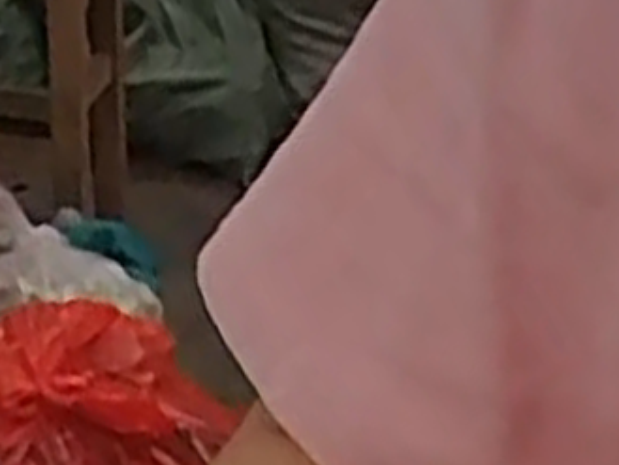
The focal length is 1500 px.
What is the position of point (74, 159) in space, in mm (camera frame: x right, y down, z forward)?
(-339, -106, 2149)

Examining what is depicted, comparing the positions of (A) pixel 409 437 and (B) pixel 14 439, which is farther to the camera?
(B) pixel 14 439

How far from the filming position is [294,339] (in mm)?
301

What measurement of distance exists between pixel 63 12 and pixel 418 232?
169.1 centimetres

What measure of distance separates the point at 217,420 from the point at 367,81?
0.937 meters

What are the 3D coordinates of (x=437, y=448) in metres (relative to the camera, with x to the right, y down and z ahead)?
(0.024, 0.041, 0.284)

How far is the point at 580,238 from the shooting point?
0.256 meters

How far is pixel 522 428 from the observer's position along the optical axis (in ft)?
0.904

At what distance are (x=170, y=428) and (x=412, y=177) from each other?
86.7 cm

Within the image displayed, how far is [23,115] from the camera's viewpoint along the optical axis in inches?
80.86

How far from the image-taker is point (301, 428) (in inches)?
11.82

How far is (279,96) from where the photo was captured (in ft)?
9.290

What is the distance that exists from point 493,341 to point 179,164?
93.84 inches

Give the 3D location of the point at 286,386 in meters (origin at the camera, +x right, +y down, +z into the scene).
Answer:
(-0.005, 0.031, 0.302)

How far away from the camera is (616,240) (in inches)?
9.95

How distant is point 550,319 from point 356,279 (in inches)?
1.75

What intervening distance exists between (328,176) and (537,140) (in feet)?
0.209

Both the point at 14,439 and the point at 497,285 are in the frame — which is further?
the point at 14,439

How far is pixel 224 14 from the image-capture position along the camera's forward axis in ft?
9.254

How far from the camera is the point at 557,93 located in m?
0.254
